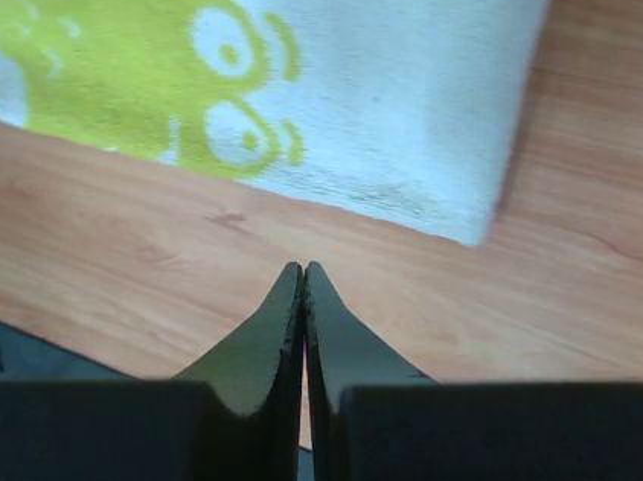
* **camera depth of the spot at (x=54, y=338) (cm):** 45.0
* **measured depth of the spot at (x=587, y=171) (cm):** 18.2
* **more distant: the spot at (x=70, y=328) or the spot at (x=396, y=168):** spot at (x=70, y=328)
